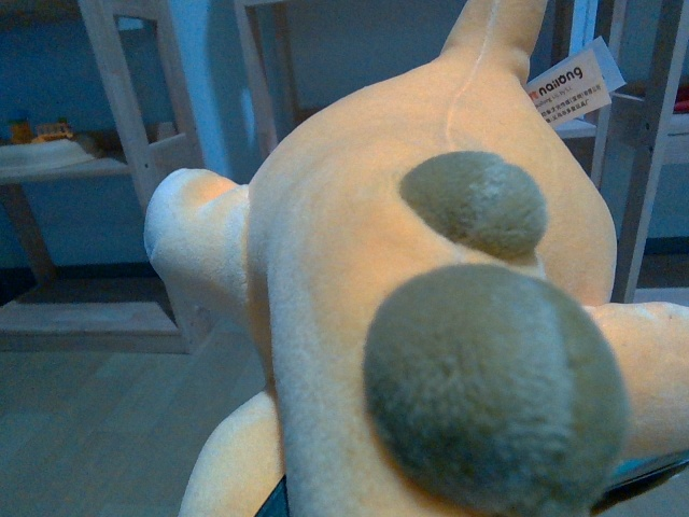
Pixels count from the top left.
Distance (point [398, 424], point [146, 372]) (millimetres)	1068
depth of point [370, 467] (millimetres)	61
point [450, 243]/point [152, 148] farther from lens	point [152, 148]
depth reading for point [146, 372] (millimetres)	990
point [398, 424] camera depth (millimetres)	58
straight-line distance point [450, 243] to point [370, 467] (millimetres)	36
